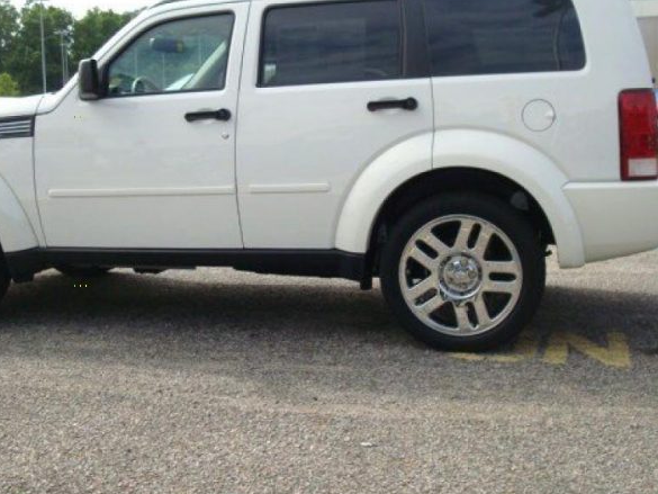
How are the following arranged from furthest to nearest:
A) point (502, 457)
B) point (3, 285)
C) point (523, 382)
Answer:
point (3, 285), point (523, 382), point (502, 457)

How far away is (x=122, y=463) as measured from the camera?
3924 mm

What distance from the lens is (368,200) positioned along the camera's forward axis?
5.50 metres

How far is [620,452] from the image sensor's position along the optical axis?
13.1ft

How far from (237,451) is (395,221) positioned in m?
2.02

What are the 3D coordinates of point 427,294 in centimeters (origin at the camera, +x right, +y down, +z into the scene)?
(52, 25, 554)

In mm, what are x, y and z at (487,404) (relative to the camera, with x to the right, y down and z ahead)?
(692, 688, 4636)

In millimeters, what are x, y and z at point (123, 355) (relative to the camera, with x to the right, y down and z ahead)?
(-1097, 576, 5595)

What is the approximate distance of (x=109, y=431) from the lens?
4.29 m

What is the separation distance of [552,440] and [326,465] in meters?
0.92

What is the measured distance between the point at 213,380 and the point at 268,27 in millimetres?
1998

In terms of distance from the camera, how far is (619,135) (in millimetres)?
5276

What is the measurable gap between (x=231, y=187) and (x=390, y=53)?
112cm

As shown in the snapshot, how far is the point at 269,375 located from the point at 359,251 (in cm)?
86

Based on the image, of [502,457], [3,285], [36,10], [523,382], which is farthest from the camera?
[36,10]

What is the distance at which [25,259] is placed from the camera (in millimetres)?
6142

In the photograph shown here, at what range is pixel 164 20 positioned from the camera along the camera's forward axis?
598 cm

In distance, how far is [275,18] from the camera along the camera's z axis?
5777 millimetres

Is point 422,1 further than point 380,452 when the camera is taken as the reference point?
Yes

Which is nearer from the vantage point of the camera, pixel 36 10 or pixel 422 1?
pixel 422 1

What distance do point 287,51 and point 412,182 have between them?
100 centimetres

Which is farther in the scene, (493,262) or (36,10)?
(36,10)

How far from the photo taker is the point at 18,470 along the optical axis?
3.85m
